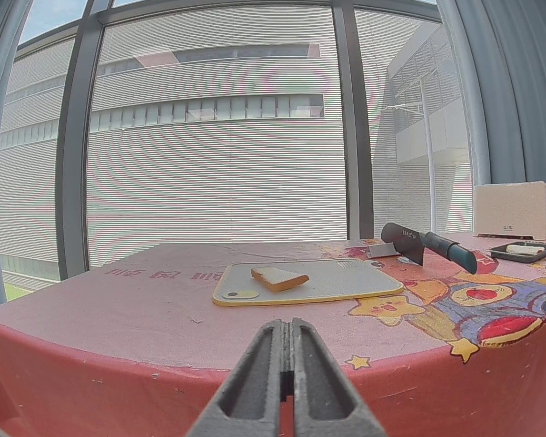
nearer the camera, the spot at (162, 366) or the spot at (404, 131)	the spot at (162, 366)
the spot at (469, 105) vs the spot at (140, 85) closest	the spot at (469, 105)
depth reading for the spot at (342, 200)	112.7 cm
closer one (the spot at (459, 336), the spot at (382, 79))	the spot at (459, 336)
